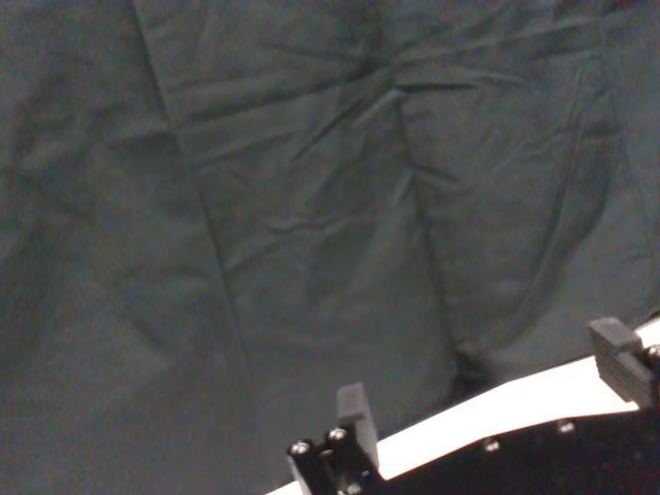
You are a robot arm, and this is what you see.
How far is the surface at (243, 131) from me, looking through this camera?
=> 39.1 cm, roughly.
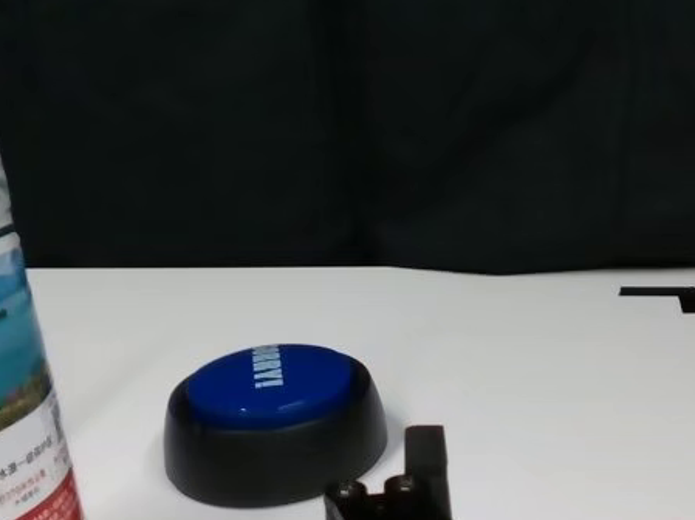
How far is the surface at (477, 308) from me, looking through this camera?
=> 51.6 cm, roughly.
